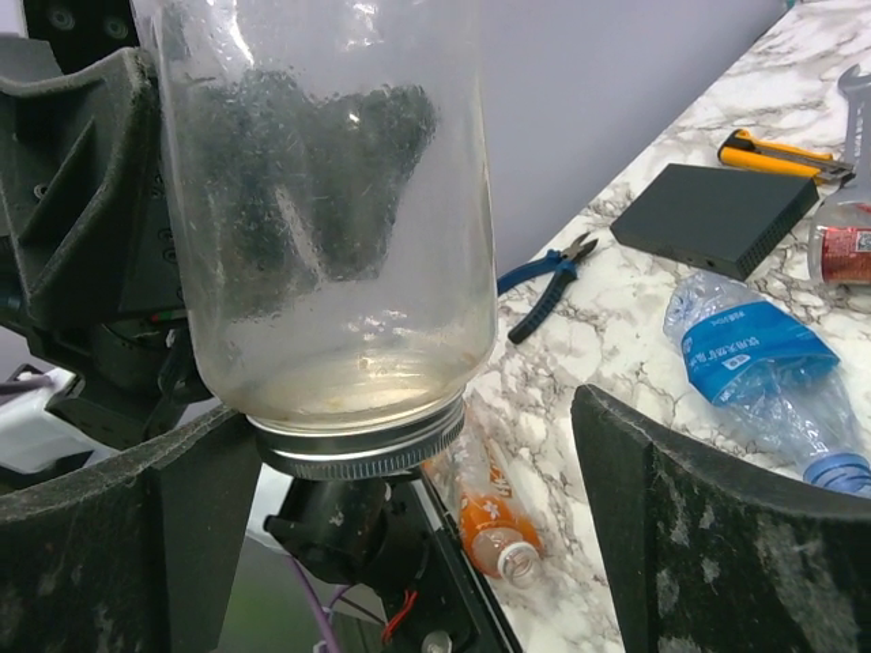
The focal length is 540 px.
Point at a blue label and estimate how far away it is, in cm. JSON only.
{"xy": [727, 346], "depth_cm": 37.9}
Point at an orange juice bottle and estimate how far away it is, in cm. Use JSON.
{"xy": [497, 531], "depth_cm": 38.9}
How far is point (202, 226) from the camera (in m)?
0.10
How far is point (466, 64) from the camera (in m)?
0.10
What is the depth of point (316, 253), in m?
0.10
